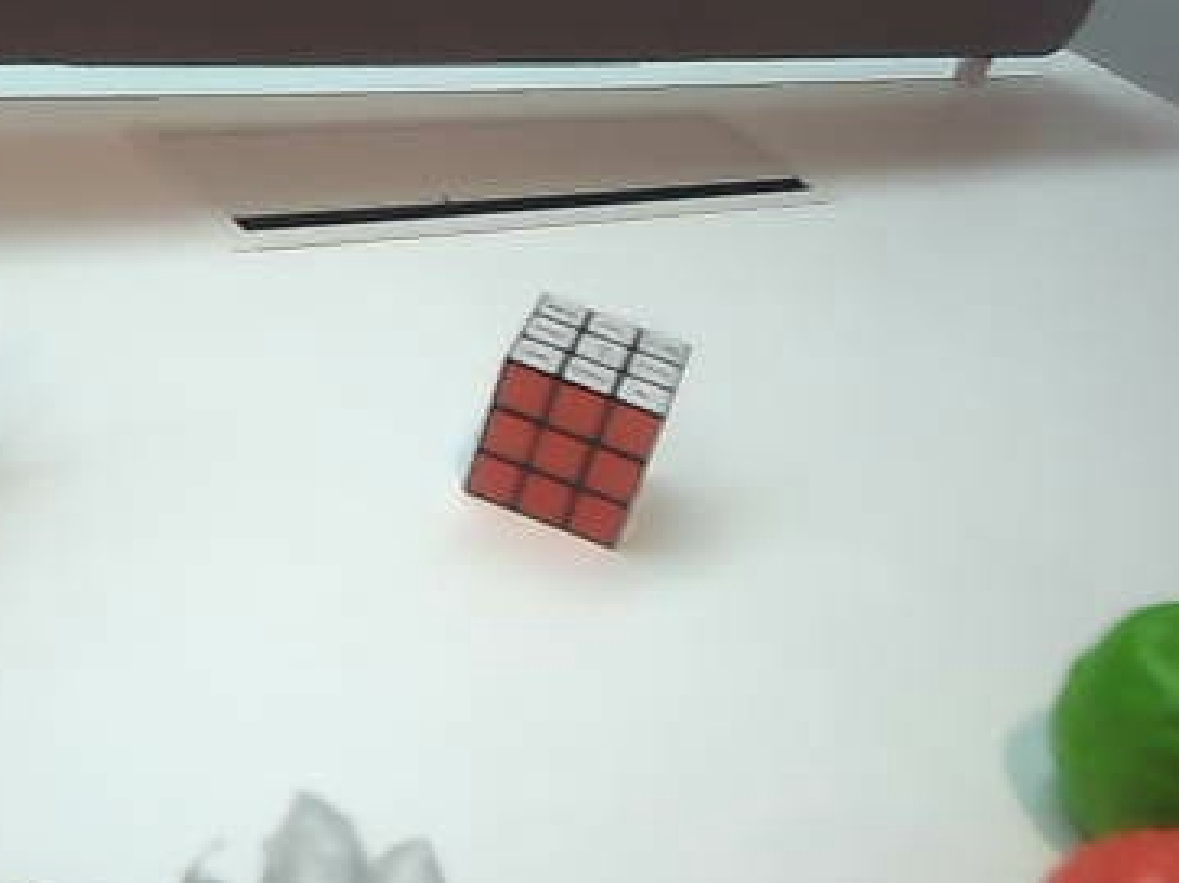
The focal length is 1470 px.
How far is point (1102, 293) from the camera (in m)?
0.811
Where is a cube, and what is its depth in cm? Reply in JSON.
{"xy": [586, 384], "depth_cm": 48.5}
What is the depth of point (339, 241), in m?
0.656
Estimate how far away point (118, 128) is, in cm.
70.2
